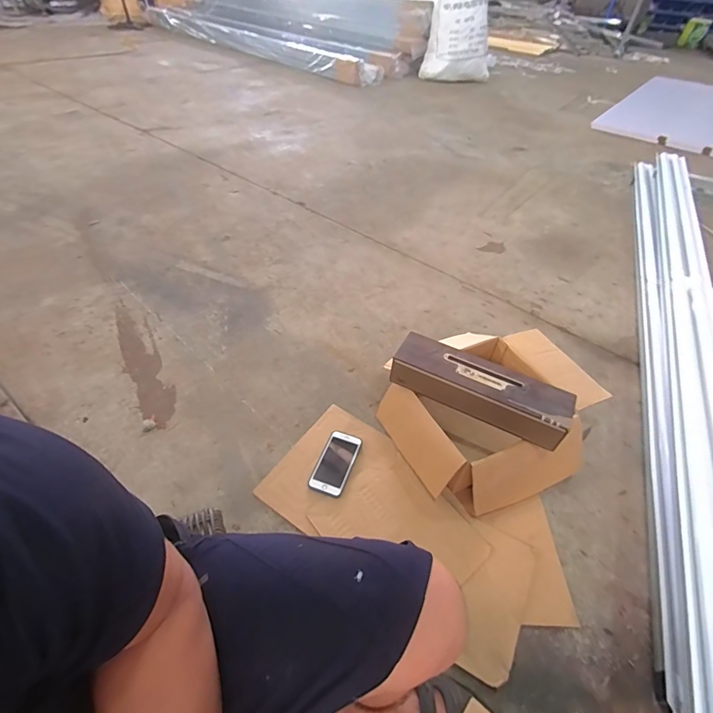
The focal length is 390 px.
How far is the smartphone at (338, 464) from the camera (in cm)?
88.5
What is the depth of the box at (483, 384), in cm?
83.9
